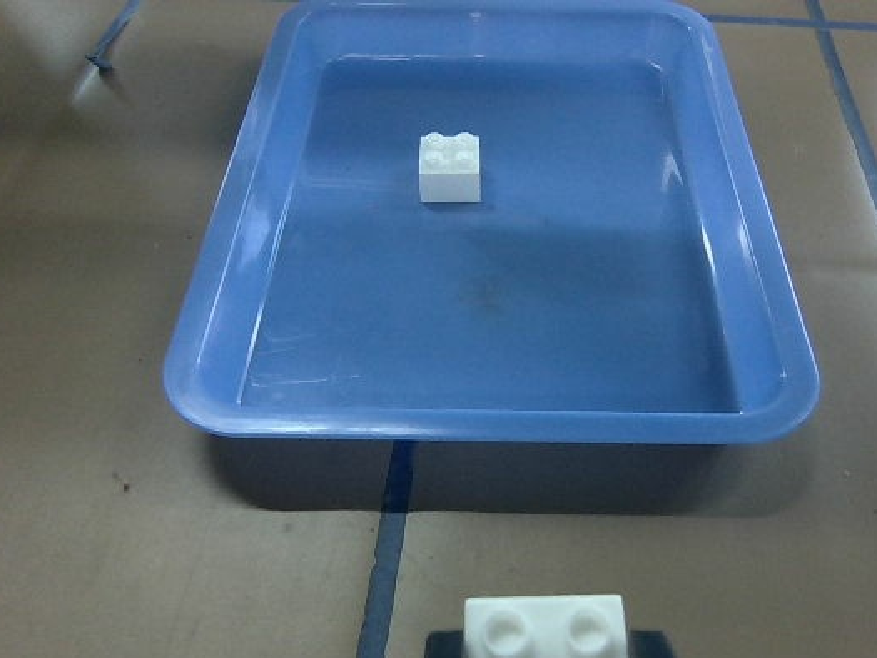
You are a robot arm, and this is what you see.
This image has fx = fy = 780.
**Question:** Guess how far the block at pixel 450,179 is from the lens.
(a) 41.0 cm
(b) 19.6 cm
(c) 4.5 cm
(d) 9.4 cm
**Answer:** (a)

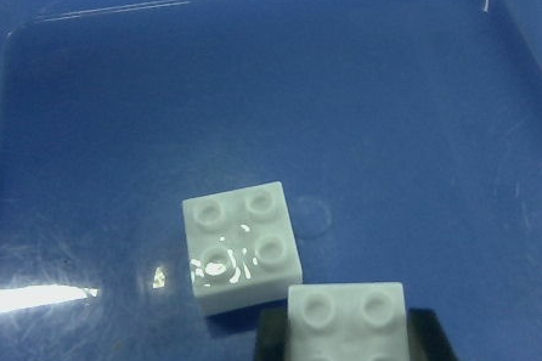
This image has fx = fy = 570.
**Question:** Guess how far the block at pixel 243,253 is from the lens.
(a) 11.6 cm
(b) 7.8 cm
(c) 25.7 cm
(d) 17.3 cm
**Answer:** (d)

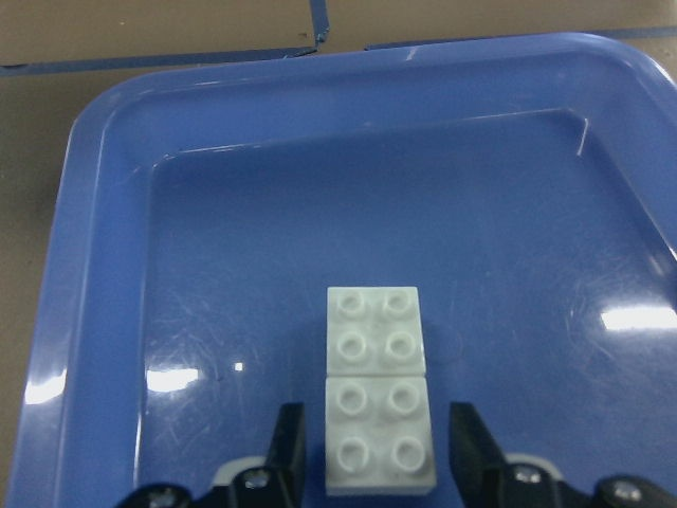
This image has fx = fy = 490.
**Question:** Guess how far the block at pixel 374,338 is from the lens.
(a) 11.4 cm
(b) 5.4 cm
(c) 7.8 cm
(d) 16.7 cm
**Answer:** (d)

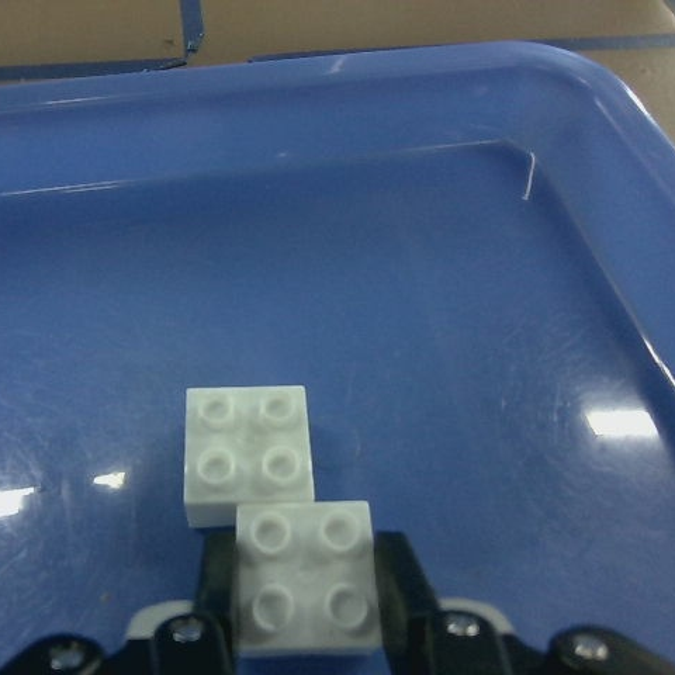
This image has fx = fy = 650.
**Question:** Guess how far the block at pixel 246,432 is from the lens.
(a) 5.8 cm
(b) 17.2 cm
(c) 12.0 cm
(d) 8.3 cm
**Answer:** (b)

